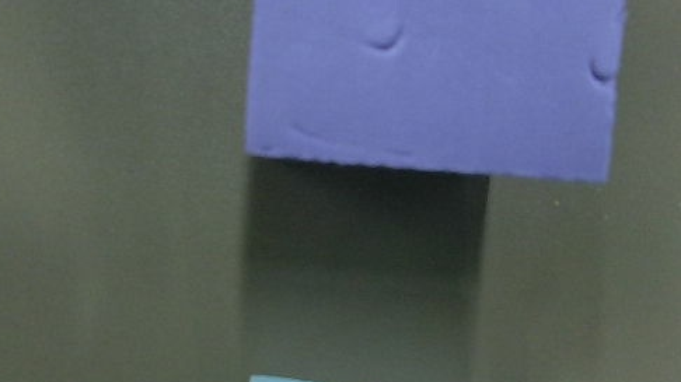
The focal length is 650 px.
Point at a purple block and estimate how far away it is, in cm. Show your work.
Position in the image: (440, 16)
Edge pixels: (256, 5), (622, 29)
Size in pixels = sqrt((622 - 256)**2 + (29 - 5)**2) = 367 px
Actual size ~ 5.9 cm
Distance from the camera = focal length * actual size / size in pixels = 650 * 5.9 / 367 = 10.4 cm
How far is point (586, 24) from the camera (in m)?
0.105
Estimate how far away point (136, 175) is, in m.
0.160
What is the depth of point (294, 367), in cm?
16.6
